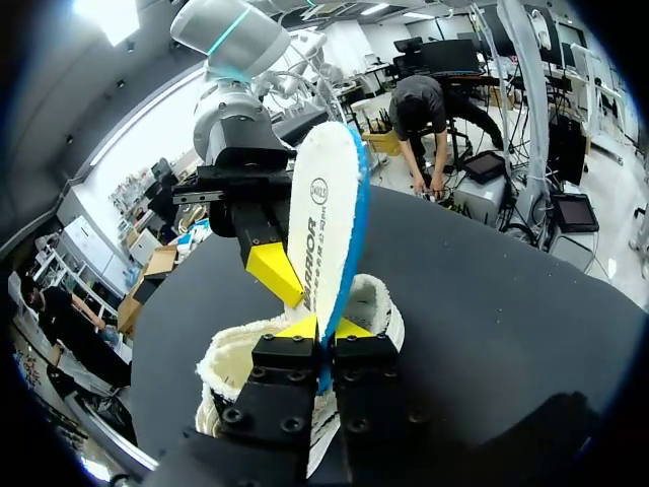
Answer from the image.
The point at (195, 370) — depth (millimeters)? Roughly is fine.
222 millimetres.
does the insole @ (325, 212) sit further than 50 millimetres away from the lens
Yes.
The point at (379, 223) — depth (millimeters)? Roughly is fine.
280 millimetres.
